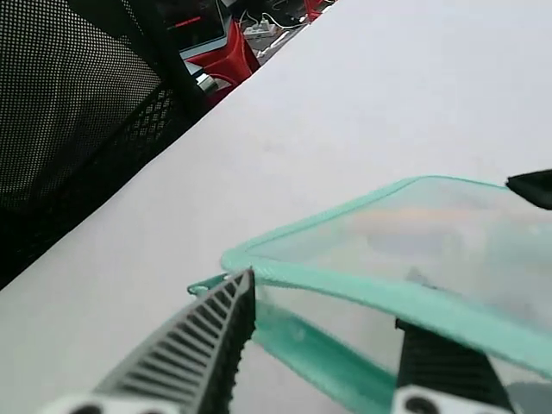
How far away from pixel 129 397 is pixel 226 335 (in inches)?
0.91

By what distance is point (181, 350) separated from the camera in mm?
78

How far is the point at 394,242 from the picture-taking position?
19.5 cm

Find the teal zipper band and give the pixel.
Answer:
[371,293]

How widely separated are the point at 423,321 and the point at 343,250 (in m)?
0.115

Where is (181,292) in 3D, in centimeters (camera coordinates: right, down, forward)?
(-5.8, 6.2, 26.8)

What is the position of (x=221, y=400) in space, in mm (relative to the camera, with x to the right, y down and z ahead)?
(-9, 38, 76)

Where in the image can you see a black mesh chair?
(78, 113)

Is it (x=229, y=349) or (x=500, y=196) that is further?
(x=500, y=196)

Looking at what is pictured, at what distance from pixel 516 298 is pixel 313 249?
0.301 ft

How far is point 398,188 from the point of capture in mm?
257

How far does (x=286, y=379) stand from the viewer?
22.3 centimetres

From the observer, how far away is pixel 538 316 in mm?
166

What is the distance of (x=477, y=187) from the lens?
230 mm

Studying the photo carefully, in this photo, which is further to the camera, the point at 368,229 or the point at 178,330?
the point at 368,229

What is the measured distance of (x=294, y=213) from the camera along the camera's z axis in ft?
0.901

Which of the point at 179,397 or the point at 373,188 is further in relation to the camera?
the point at 373,188

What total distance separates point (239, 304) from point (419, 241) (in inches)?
5.01

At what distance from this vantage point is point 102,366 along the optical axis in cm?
25.8
